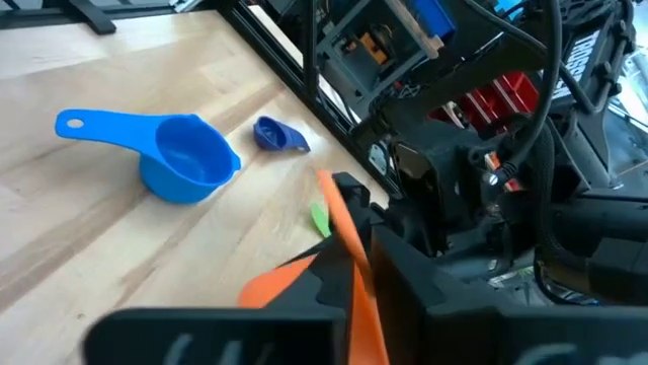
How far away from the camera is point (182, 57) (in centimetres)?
44.2

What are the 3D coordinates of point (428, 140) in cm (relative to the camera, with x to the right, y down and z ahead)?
(5.8, -2.5, 18.5)

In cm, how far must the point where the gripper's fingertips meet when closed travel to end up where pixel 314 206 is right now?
34.8

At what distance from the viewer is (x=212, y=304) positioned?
281mm

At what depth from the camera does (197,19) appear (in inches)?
20.62

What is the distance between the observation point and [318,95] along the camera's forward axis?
24.91 inches

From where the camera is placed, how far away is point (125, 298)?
23.7 centimetres

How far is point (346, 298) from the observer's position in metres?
0.062

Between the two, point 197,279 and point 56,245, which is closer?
point 56,245

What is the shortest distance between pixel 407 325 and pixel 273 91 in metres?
0.550

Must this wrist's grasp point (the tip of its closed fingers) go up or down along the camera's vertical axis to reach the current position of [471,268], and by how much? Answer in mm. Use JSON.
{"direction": "down", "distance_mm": 30}

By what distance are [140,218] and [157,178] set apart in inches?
1.42

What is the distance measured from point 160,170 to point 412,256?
251mm

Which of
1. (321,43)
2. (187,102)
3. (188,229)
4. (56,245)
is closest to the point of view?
(56,245)

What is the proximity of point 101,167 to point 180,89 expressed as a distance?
0.162 metres

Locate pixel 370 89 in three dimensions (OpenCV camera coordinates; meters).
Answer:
(0.390, -0.838, 2.886)

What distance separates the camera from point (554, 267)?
18.8cm

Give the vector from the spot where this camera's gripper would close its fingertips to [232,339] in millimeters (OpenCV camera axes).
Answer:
(-21, -2, -73)

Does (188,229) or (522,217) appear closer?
(522,217)

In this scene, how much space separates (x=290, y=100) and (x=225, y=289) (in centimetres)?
38.9

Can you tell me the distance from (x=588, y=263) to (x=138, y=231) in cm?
30.9

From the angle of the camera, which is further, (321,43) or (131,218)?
(321,43)

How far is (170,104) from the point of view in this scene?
0.376m

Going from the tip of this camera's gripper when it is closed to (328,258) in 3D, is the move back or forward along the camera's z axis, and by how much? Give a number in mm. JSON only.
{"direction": "back", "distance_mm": 29}

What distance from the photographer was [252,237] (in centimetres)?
35.4

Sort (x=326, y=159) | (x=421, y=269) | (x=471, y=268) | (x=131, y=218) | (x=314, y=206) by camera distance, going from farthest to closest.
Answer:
(x=326, y=159) > (x=314, y=206) > (x=131, y=218) > (x=471, y=268) > (x=421, y=269)

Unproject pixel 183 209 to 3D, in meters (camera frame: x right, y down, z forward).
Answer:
(-0.136, 0.023, 0.313)
